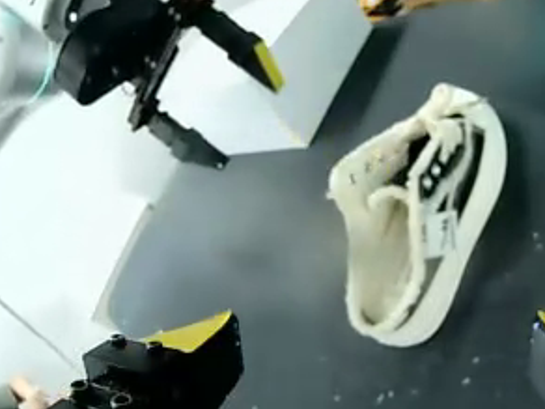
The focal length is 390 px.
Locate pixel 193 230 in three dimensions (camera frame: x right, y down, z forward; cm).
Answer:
(-13.7, 4.4, 66.7)

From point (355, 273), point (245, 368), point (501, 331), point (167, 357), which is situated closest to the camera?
point (167, 357)

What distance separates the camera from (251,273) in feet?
1.648

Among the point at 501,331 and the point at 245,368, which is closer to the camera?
the point at 501,331

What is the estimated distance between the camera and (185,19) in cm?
27.8

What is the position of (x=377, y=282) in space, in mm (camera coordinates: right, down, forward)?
(87, 67, 323)

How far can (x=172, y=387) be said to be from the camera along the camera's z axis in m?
0.079

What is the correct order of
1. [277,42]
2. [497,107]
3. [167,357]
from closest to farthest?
[167,357] → [497,107] → [277,42]

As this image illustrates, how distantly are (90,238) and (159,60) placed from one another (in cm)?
143.6

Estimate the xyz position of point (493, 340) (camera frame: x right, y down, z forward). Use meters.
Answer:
(0.163, 0.110, 0.257)

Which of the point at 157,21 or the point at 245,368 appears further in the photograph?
the point at 245,368

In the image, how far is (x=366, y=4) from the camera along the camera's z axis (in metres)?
2.091

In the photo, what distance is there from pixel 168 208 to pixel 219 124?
237 millimetres

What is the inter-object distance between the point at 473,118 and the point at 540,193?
0.309 ft

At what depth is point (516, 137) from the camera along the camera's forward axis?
13.26 inches

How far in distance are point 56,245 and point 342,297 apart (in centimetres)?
143.5

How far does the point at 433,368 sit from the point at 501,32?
43.8 centimetres

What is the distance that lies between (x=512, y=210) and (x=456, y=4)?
1.366 feet

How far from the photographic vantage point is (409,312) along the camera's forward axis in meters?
0.281

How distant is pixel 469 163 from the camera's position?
307 mm

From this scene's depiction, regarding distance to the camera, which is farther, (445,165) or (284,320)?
(284,320)

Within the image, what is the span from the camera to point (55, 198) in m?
1.425

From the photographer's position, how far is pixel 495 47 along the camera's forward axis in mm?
424
